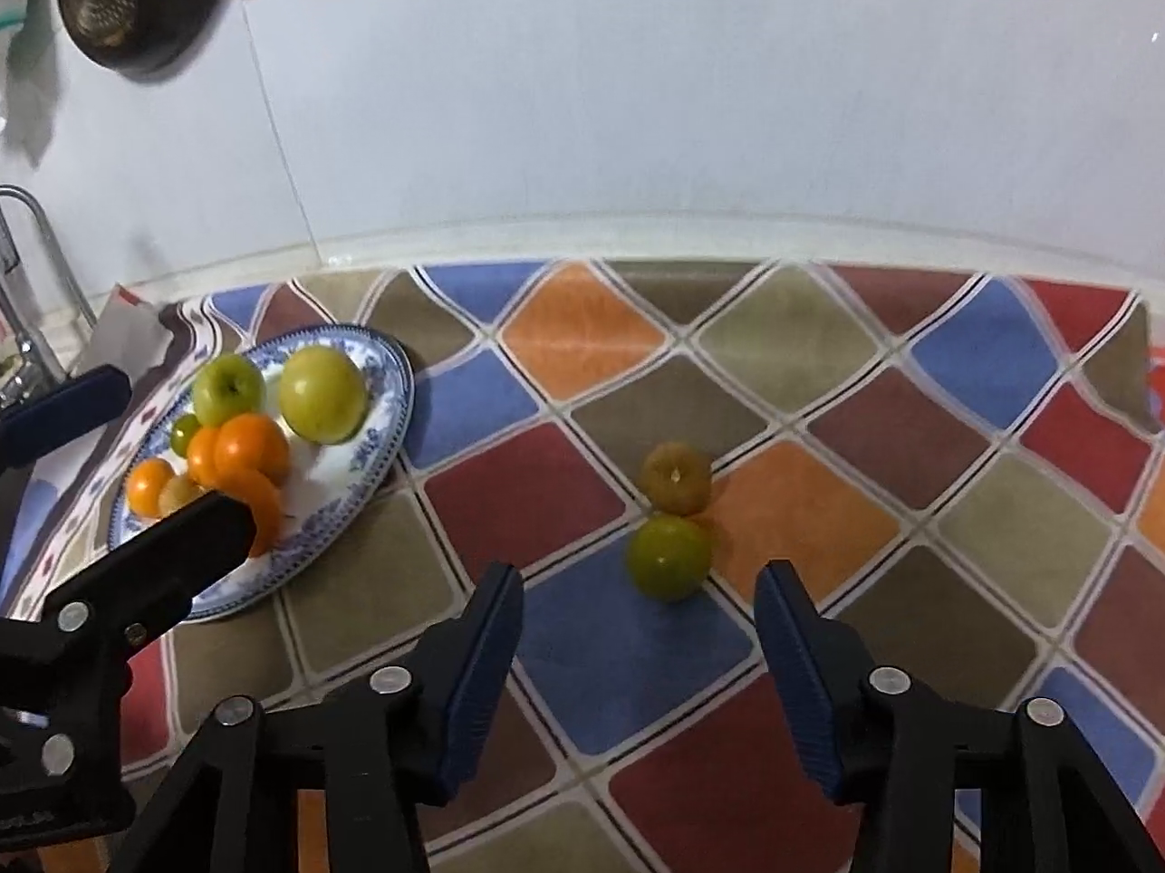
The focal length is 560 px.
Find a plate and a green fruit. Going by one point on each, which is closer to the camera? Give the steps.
Plate: at (331, 484), depth: about 23.5 cm
Green fruit: at (668, 557), depth: about 18.0 cm
Comparison: 18.0 < 23.5
Answer: green fruit
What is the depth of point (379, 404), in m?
0.27
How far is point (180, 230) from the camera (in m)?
0.33
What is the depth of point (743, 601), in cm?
18.7
